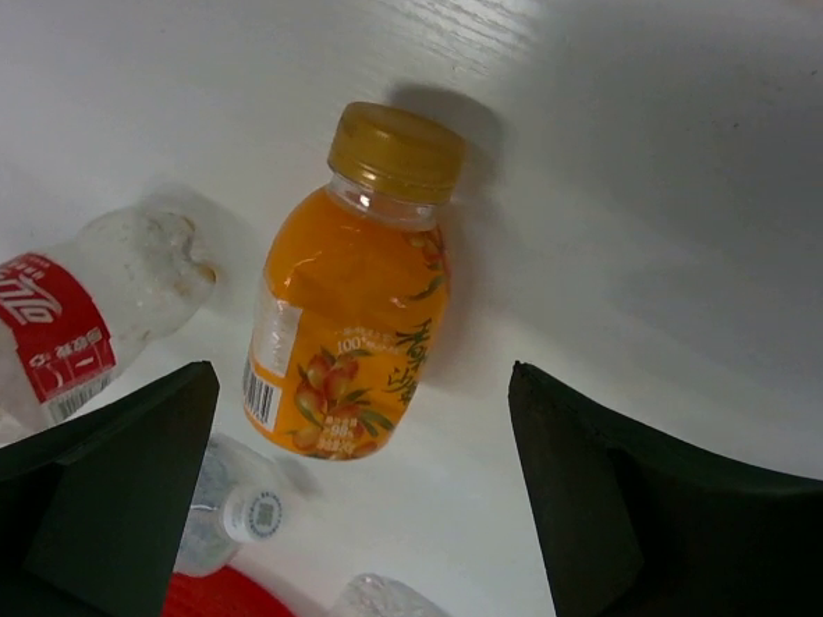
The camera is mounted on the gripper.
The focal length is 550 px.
[request] A tool is carried from the orange bottle at 357,309 straight over to the red-labelled bottle at 50,330. Does it head right or left in the picture?
[reply] left
[request] Asked to hand over the left-hand one of the two as seen in the picture, which would you give, the red-labelled bottle at 50,330 or the orange bottle at 357,309?
[reply] the red-labelled bottle
